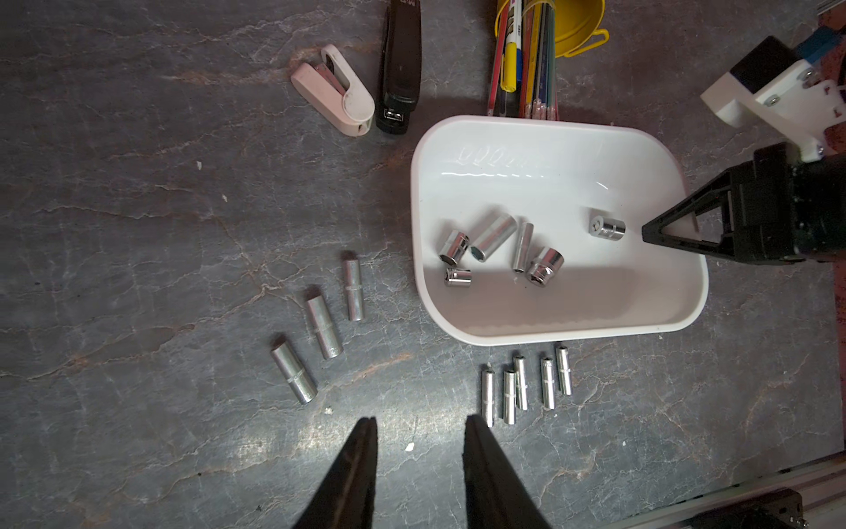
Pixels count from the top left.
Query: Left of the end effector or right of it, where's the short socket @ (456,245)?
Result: right
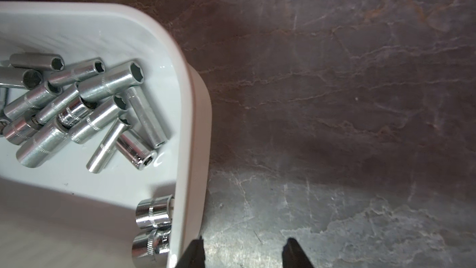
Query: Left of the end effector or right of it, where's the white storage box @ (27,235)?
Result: left
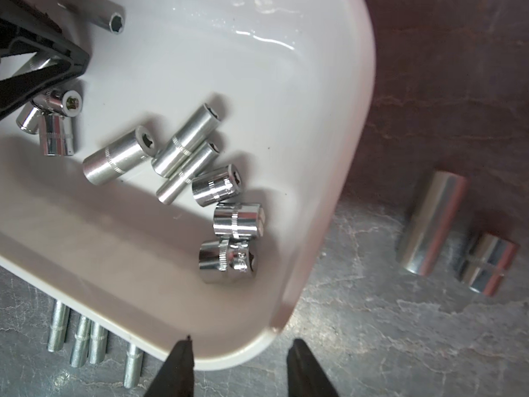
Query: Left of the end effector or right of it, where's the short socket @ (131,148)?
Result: left
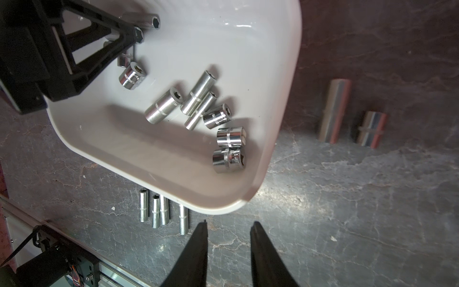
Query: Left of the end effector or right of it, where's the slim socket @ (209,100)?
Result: left
